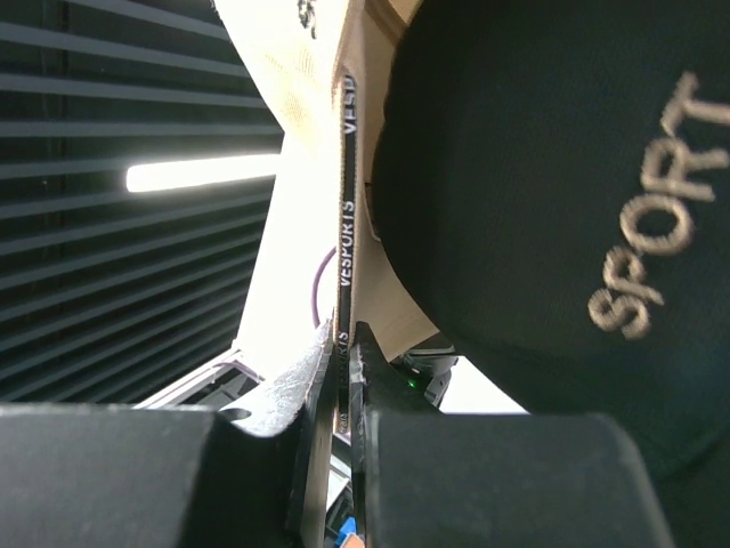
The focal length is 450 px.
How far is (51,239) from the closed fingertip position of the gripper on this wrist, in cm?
224.2

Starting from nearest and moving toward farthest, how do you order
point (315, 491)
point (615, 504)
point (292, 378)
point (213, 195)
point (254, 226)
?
point (615, 504), point (315, 491), point (292, 378), point (213, 195), point (254, 226)

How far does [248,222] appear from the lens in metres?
3.023

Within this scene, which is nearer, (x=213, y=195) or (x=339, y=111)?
(x=339, y=111)

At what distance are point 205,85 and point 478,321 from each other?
2468mm

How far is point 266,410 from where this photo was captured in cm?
7.6

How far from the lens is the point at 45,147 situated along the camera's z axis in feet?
5.782

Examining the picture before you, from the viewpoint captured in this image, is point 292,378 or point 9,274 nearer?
point 292,378

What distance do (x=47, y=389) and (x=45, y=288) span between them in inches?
24.98

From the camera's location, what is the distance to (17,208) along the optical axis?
1745 mm

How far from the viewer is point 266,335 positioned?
1.082 m

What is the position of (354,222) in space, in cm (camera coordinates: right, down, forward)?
(-0.3, -1.4, 10.9)

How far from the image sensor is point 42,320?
82.93 inches

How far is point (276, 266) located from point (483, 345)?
89.6cm

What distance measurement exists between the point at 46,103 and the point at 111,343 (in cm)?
137.9

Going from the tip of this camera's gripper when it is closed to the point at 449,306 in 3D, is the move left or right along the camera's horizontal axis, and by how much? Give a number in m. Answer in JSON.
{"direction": "right", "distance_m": 0.036}

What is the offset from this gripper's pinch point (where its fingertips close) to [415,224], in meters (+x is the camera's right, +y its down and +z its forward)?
(0.024, -0.036, 0.008)

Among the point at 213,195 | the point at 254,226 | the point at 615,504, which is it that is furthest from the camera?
the point at 254,226

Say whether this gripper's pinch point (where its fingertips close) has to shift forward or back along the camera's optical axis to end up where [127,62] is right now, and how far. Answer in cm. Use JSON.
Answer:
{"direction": "forward", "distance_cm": 170.5}

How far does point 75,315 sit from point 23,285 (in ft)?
0.980

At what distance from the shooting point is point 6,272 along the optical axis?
186.2 cm

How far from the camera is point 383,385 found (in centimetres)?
9.1

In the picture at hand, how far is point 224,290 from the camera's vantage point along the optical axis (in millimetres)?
3296

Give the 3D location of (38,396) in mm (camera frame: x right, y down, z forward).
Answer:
(-1694, 599, 2285)

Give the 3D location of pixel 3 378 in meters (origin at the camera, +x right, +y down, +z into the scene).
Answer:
(-1.692, 0.456, 2.067)

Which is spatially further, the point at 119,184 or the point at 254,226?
the point at 254,226

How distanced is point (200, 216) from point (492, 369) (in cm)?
277.8
